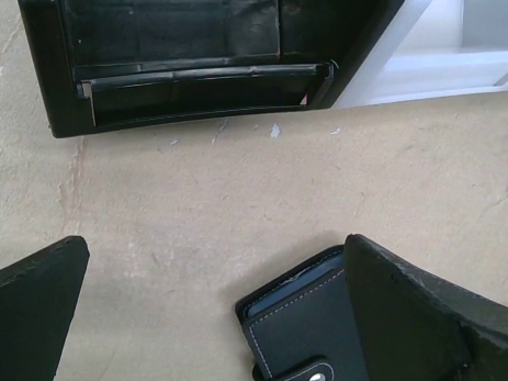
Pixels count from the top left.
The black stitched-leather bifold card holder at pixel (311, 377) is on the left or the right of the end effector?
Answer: Right.
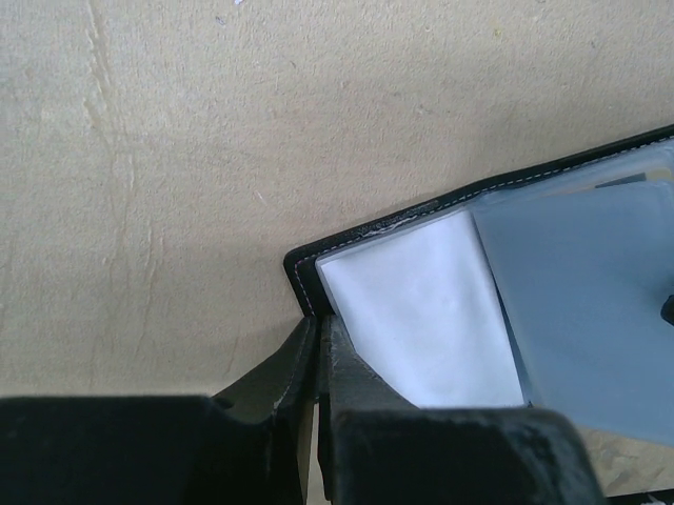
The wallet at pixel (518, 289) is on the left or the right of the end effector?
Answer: Right.
